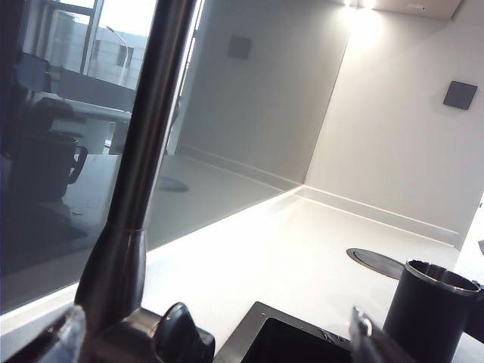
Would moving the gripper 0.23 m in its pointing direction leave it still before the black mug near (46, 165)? no
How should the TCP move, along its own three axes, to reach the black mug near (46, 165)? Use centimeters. Shift 14 cm left, 3 cm down and 16 cm forward.
